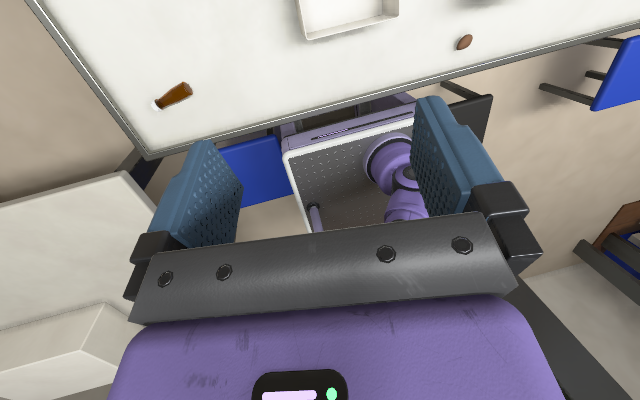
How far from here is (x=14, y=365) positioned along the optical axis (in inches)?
46.09

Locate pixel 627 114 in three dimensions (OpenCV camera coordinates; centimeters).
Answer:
(268.2, -74.6, 220.1)

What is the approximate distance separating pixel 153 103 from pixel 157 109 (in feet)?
0.063

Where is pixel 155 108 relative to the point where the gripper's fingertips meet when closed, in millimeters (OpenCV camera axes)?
(-513, -261, 661)

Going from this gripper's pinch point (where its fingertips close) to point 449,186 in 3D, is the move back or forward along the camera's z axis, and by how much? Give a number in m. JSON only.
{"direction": "back", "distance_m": 0.046}

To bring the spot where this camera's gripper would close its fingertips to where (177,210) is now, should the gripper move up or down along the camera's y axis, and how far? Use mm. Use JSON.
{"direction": "down", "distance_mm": 30}

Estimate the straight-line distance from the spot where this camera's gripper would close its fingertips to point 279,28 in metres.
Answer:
0.792

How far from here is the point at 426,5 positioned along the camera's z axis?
0.775 metres

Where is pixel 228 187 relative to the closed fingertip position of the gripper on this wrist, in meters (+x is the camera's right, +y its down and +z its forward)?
(-0.046, 0.019, 0.002)

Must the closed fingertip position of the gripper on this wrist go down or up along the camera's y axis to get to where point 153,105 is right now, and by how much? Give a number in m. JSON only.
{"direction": "up", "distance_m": 0.268}

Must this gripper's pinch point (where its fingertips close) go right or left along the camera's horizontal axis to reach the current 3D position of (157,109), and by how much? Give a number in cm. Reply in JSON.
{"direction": "left", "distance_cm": 50.9}

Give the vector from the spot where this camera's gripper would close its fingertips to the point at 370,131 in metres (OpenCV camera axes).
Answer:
(0.166, -0.197, 0.692)

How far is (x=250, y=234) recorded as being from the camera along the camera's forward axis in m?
2.302

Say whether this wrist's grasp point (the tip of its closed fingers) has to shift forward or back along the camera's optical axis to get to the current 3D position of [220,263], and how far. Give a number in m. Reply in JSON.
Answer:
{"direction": "back", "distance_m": 0.059}

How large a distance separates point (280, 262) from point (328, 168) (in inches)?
32.30

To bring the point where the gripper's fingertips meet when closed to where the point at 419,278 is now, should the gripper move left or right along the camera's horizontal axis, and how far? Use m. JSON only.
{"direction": "right", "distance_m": 0.025}

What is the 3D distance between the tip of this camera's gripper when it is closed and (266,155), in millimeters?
1274

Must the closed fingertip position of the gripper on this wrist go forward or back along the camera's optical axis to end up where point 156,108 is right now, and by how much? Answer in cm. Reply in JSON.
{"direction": "forward", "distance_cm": 66.1}

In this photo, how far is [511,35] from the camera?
0.873 m
